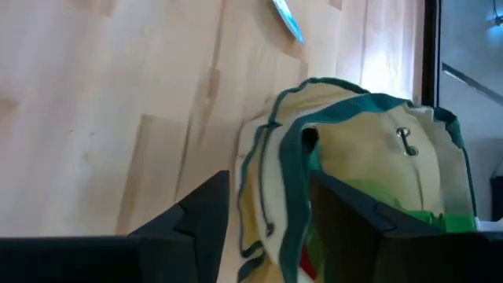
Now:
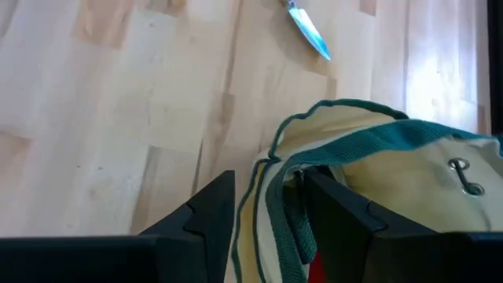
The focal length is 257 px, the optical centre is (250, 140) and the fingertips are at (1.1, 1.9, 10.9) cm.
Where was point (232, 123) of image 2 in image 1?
[218, 97]
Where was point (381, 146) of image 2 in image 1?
[362, 109]
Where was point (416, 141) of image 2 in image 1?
[384, 105]
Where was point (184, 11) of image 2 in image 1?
out of view
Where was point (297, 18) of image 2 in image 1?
[278, 5]
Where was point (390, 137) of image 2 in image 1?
[367, 103]
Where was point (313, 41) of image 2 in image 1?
[291, 27]
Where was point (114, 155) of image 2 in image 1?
[106, 121]
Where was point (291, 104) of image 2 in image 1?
[270, 84]
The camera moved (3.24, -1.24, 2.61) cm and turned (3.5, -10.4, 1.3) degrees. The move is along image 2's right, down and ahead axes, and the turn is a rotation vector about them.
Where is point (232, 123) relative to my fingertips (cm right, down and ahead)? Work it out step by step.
Same point in image 1: (218, 97)
Lens distortion: small
Corrected for the turn = (218, 97) rotated by (-3.5, 10.4, -1.3) degrees = (264, 113)
Shift in x = 264 - 232 = 32 px
Pixels from centre = 264 - 250 = 14 px
Depth = (focal length * move right - pixels from centre * move ahead) / shift = (257 * 3.24 - 14 * 2.61) / 32 = (832.68 - 36.54) / 32 = 796.14 / 32 = 24.9 cm
Right of the camera = (x - centre x) * depth / focal length = (232 - 250) * 24.9 / 257 = -1.7 cm
Down from the camera = (y - centre y) * depth / focal length = (123 - 140) * 24.9 / 257 = -1.6 cm
Offset = (right, down, depth) - fingertips = (-1.7, -1.6, 24.9) - (1.1, 1.9, 10.9) = (-2.8, -3.5, 14.0) cm
Between the fingers? no
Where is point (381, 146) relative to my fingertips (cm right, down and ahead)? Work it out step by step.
Same point in image 1: (362, 109)
Lens distortion: small
Corrected for the turn = (362, 109) rotated by (-3.5, 10.4, -1.3) degrees = (421, 119)
Shift in x = 421 - 381 = 40 px
Pixels from centre = 421 - 250 = 171 px
Depth = (focal length * move right - pixels from centre * move ahead) / shift = (257 * 3.24 - 171 * 2.61) / 40 = (832.68 - 446.31) / 40 = 386.37 / 40 = 9.7 cm
Right of the camera = (x - centre x) * depth / focal length = (381 - 250) * 9.7 / 257 = 4.9 cm
Down from the camera = (y - centre y) * depth / focal length = (146 - 140) * 9.7 / 257 = 0.2 cm
Offset = (right, down, depth) - fingertips = (4.9, 0.2, 9.7) - (1.1, 1.9, 10.9) = (3.8, -1.7, -1.2) cm
Between the fingers? no
